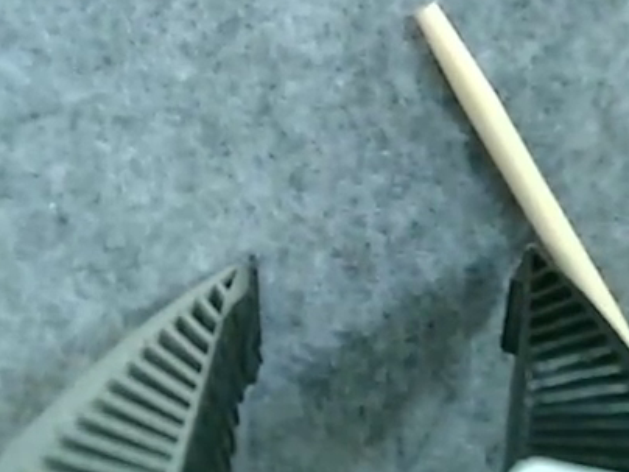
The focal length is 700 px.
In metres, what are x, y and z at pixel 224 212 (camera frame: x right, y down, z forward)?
(-0.016, -0.004, 0.125)

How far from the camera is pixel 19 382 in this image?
12.5 centimetres

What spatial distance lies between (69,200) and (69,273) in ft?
0.041

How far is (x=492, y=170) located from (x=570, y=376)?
4.7cm

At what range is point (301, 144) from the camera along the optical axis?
124 mm

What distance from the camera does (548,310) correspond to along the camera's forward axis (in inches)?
4.25

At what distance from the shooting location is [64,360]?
0.406 feet

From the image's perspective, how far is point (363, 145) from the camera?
4.95 inches

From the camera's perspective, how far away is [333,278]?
0.432 feet

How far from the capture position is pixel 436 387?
0.466ft

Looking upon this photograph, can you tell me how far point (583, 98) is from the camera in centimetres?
13.2

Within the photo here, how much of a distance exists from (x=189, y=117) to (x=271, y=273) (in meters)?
0.032

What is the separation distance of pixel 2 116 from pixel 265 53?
44 mm

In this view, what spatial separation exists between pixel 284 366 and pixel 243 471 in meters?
0.022

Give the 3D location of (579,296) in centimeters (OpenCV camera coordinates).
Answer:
(4.1, 0.9, 10.8)

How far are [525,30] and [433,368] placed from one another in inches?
2.64

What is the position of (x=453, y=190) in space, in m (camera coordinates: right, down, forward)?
(0.026, -0.008, 0.131)

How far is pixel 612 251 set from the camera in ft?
0.465
